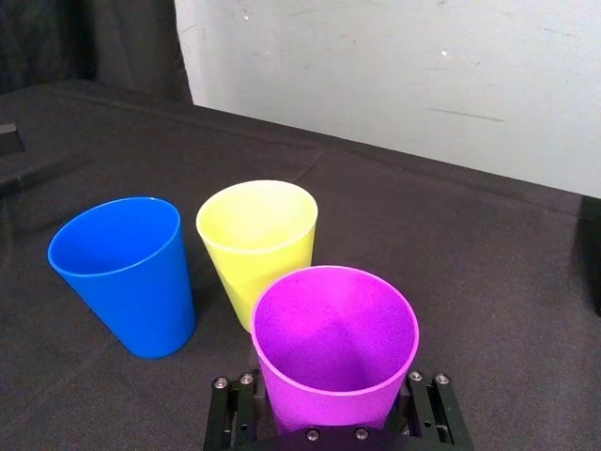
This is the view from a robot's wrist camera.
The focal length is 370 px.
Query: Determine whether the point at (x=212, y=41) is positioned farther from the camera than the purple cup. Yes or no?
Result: Yes.
